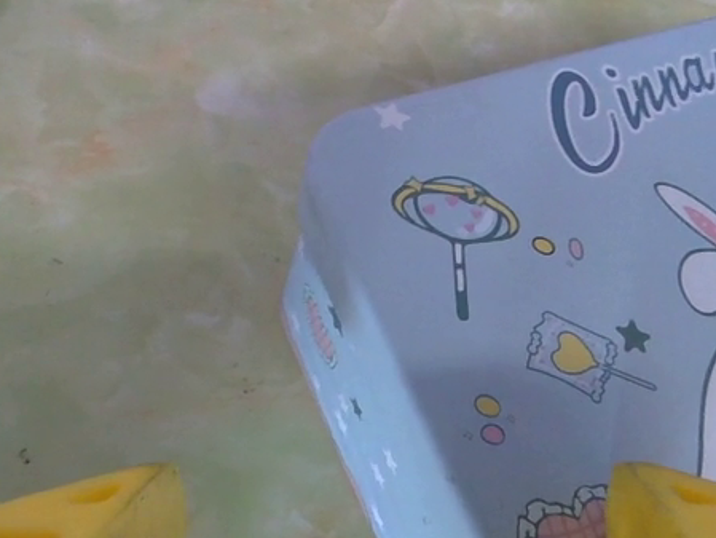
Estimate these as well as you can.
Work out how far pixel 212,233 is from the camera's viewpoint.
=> 17.6 cm
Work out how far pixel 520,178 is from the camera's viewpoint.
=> 10.8 cm
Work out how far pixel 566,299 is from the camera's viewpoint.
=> 10.1 cm
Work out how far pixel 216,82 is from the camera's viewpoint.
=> 19.6 cm
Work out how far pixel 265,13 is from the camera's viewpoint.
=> 21.0 cm
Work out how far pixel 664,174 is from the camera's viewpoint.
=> 11.5 cm
